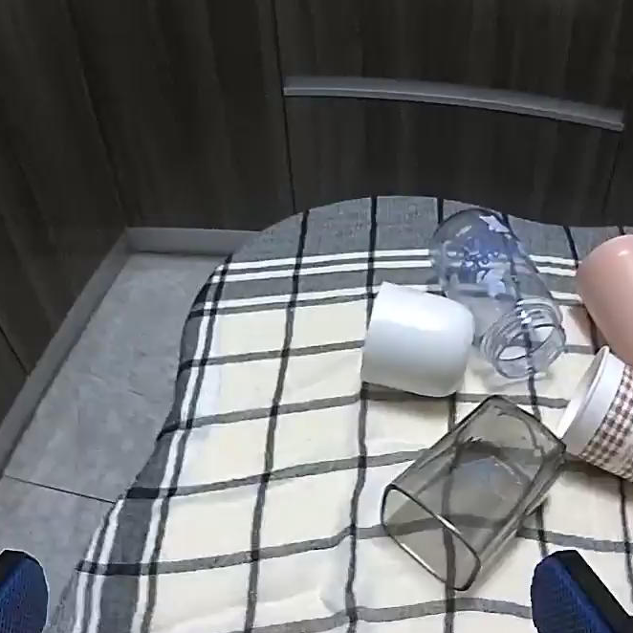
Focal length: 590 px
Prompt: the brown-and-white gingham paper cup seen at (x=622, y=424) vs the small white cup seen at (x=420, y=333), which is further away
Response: small white cup

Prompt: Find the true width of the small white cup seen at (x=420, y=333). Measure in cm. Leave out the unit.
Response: 6.6

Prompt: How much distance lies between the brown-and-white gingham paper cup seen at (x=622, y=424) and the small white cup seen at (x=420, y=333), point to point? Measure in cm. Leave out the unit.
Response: 13.6

